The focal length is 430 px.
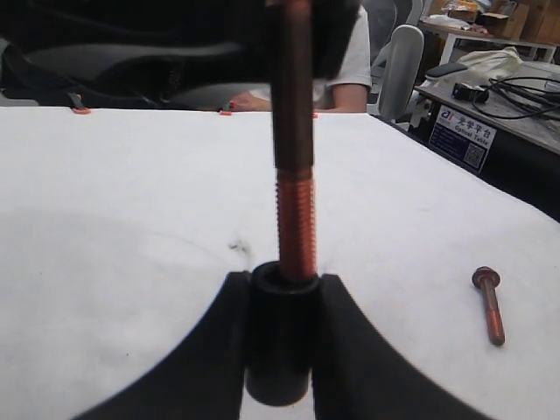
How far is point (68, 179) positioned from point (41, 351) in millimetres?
211

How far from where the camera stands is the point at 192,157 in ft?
1.618

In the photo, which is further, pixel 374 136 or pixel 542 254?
pixel 374 136

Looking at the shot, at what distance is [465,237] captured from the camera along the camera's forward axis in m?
0.414

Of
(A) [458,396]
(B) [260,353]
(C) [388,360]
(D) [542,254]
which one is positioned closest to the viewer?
(C) [388,360]

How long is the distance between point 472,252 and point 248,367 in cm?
36.7

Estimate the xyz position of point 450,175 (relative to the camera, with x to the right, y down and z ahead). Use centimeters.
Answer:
(21.4, -1.9, 55.3)

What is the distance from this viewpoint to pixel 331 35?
3.52 inches

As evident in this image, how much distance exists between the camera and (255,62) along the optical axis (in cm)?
10.1

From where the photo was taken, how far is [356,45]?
100.6cm

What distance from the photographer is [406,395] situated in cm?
6.5

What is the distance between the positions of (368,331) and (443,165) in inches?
21.16

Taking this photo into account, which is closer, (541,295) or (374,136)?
(541,295)

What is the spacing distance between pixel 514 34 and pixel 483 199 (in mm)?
3486

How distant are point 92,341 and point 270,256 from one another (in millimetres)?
142

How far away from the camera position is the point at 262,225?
1.253ft

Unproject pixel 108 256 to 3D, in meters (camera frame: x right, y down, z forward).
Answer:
(-0.131, 0.049, 0.314)

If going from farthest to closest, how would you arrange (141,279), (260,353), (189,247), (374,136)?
(374,136), (189,247), (141,279), (260,353)

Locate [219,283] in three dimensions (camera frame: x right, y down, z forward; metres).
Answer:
(-0.048, 0.067, 0.305)

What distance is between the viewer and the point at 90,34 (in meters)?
0.095

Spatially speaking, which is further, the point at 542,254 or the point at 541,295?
the point at 542,254

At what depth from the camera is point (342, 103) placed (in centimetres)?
100.4

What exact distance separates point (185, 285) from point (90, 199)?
0.145 m
